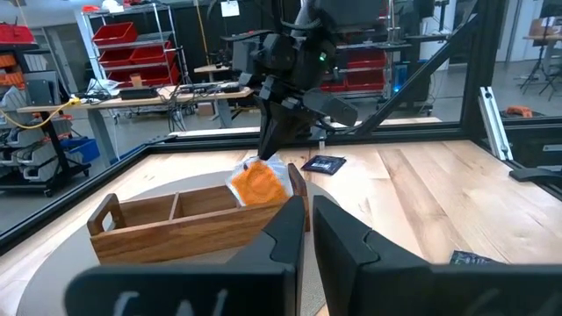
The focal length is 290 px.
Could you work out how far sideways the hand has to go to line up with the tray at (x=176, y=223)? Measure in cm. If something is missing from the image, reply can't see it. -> 12.9 cm to the left.
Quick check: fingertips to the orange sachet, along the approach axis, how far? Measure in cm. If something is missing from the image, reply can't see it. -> 23.0 cm.
